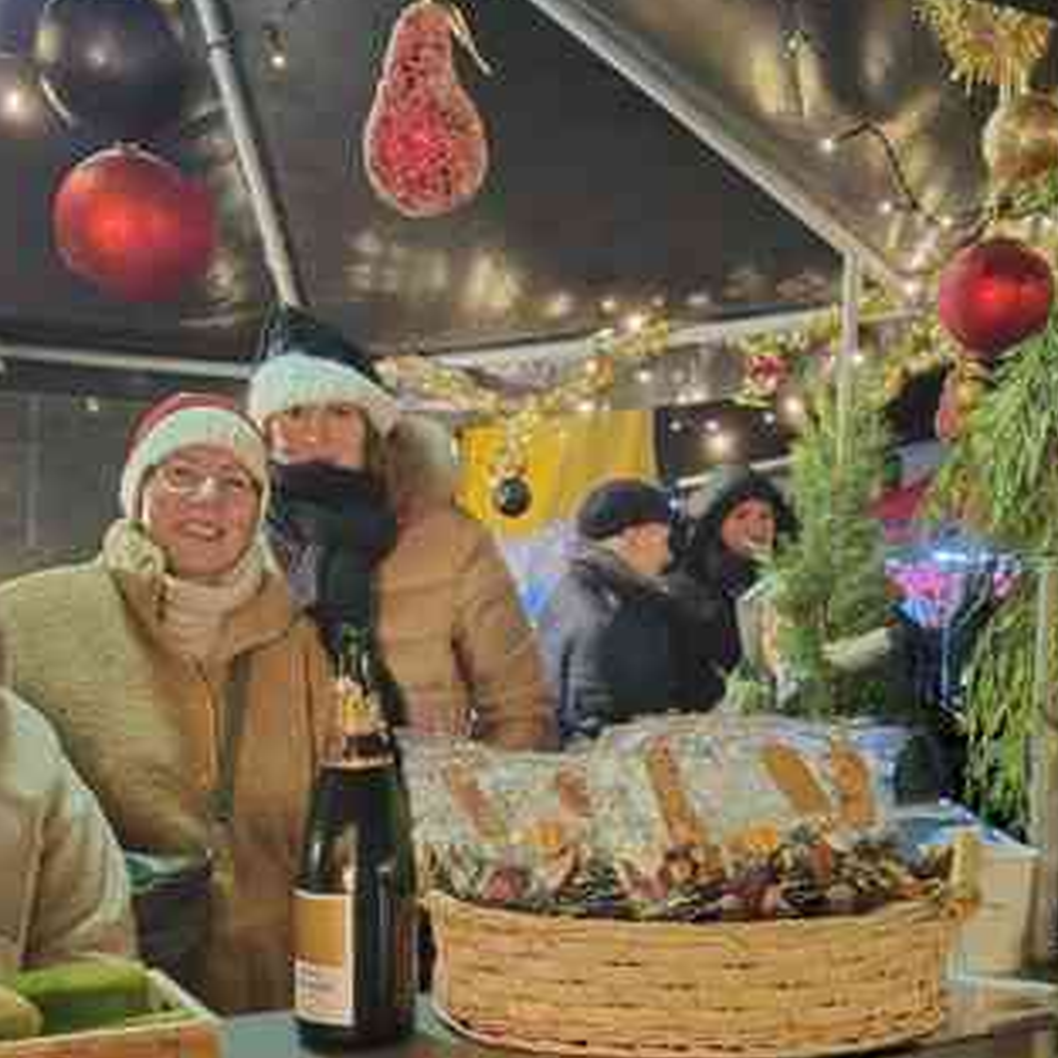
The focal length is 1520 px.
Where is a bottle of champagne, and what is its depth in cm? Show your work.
Pixel: (357, 876)
Edge pixels: (350, 1046), (361, 629)
Size in pixels = √((361 − 350)² + (1046 − 629)²) = 417 px
True size ≈ 38.5 cm
Depth = focal length × true size ÷ size in pixels = 1520 × 38.5 ÷ 417 = 140.3 cm
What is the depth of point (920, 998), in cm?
145.1
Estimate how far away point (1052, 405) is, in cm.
173.2
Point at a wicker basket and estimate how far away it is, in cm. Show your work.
Pixel: (700, 981)
Edge pixels: (435, 988), (944, 974)
Size in pixels = √((944 − 435)² + (988 − 974)²) = 509 px
True size ≈ 46.4 cm
Depth = focal length × true size ÷ size in pixels = 1520 × 46.4 ÷ 509 = 138.6 cm
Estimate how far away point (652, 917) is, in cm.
137.2
